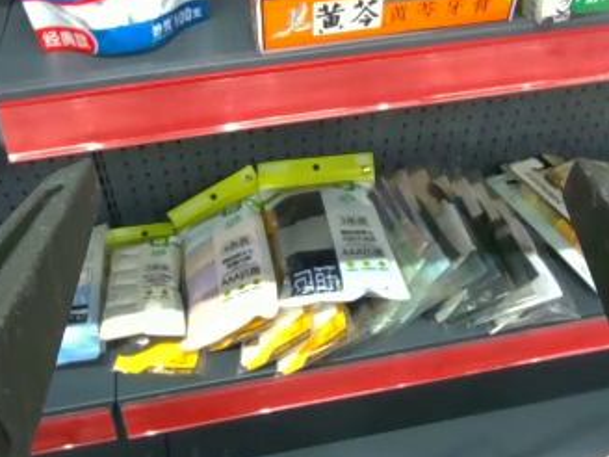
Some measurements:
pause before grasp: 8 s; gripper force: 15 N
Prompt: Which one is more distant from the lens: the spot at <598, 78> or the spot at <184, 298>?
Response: the spot at <184, 298>

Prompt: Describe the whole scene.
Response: A gripper reaches toward store-style shelves with red front edges and a dark perforated back panel. The lower shelf holds a row of plastic packets, some with bright green tops, along with some yellow packaging. An orange box with Chinese characters and a blue, white and red package sit on the shelf above.

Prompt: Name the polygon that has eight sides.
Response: A polygon with eight sides is called an octagon.

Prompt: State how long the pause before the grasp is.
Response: The pause before the grasp is 8 seconds.

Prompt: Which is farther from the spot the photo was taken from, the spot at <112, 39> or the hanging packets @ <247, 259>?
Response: the hanging packets @ <247, 259>

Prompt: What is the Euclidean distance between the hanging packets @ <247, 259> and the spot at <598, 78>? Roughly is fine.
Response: 43 centimetres

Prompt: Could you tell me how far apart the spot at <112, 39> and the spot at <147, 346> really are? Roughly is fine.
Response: 43 centimetres

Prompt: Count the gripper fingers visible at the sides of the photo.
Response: Two gripper fingers.

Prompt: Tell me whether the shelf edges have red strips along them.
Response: Yes, red strips run along the front edges of the shelves.

